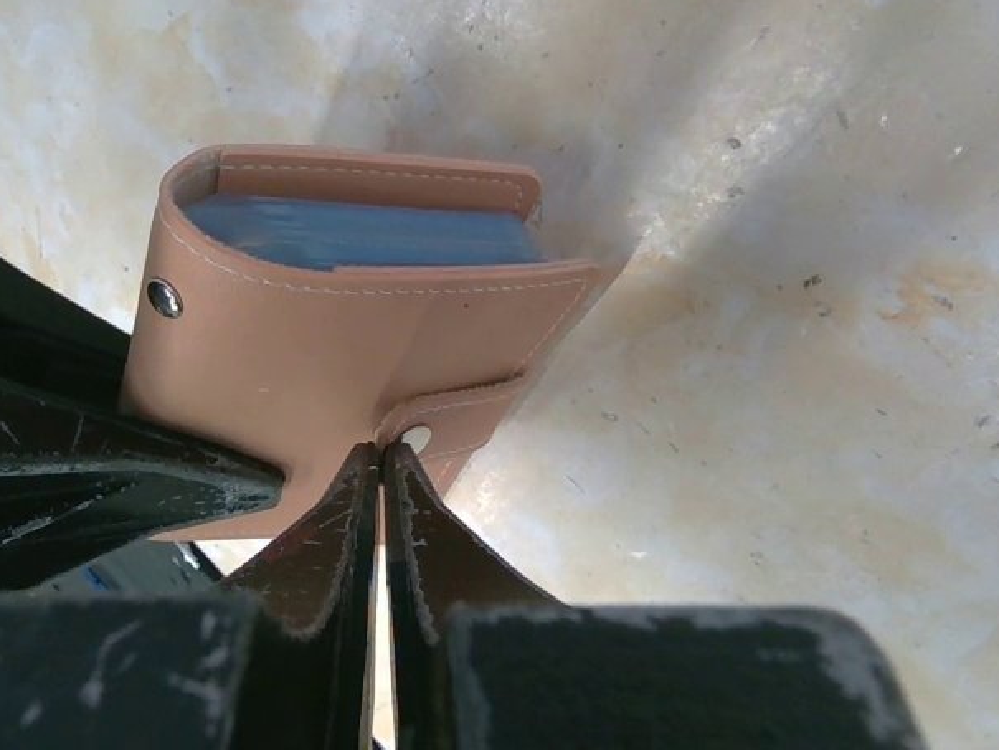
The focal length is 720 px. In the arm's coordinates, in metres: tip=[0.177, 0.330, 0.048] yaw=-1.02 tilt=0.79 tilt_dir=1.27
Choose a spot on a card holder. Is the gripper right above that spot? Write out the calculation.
Card holder: pixel (293, 362)
Going straight down, the gripper lands at: (466, 406)
Error right in the picture ≈ -0.001 m
Error up in the picture ≈ 0.027 m
Picture right, in the arm's axes = (cos(yaw), sin(yaw)) = (cos(-1.02), sin(-1.02)) = (0.523, -0.852)
Picture up, in the arm's axes = (-sin(yaw), cos(yaw)) = (0.852, 0.523)
Move = error right × picture right + error up × picture up = -0.001 × (0.523, -0.852) + 0.027 × (0.852, 0.523) = (0.022, 0.015) m
New position = tip + move = (0.177, 0.330) + (0.022, 0.015) = (0.199, 0.345) m
Length of the move = √(0.022² + 0.015²) = 0.027 m
Lined up (within 0.02 m)? 0.027 ≥ 0.02, so no
